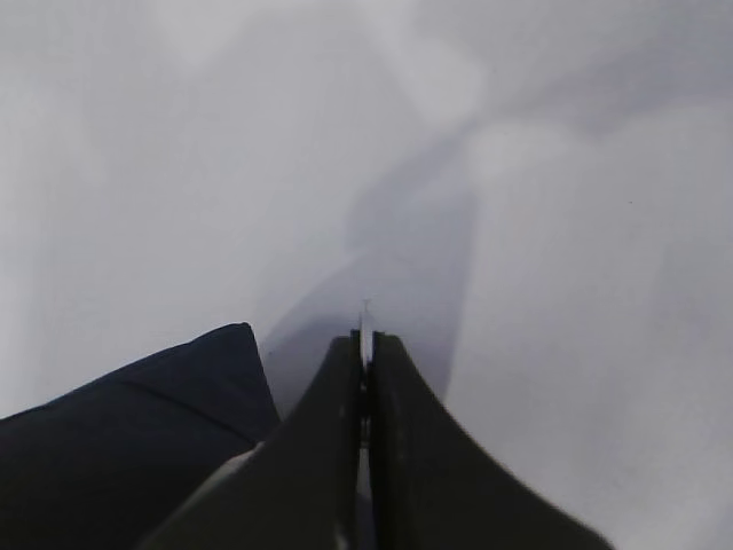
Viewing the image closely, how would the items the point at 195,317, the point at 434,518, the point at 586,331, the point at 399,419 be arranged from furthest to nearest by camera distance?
the point at 195,317 → the point at 586,331 → the point at 399,419 → the point at 434,518

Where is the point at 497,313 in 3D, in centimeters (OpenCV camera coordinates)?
(5.7, 2.6, 24.8)

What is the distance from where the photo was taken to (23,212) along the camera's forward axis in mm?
389

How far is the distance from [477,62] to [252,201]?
0.138m

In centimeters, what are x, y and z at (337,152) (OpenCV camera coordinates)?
(-1.6, -5.2, 29.0)

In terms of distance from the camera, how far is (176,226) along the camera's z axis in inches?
13.03

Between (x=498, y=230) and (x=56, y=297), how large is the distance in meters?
0.286

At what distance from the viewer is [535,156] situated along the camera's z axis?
247 millimetres

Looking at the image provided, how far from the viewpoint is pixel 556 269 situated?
24.0cm

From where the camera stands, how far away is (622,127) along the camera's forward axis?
0.233 meters

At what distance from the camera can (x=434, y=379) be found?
25.8cm

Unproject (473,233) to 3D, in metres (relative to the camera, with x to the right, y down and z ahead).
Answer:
(0.048, -0.010, 0.256)

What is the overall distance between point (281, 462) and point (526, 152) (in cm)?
20.6

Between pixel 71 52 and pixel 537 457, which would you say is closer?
pixel 537 457

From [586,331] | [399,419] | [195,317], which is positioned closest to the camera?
[399,419]

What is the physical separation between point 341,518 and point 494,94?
0.230m

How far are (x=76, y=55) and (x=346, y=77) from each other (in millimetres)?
214

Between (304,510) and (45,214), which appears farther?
(45,214)

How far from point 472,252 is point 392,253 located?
0.039m

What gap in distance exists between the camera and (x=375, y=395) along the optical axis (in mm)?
98

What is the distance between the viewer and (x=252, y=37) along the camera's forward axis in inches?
12.67

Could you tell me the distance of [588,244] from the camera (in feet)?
0.770

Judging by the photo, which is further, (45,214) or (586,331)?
(45,214)
